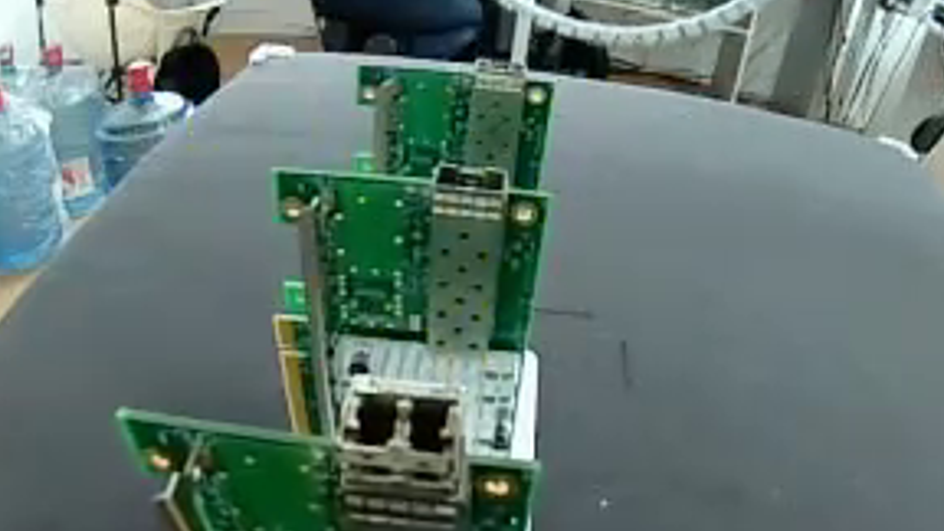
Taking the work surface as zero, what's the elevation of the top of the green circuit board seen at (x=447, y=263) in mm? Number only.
150
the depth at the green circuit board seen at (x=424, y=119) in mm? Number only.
211
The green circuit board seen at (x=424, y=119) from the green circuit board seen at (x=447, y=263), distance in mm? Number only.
85
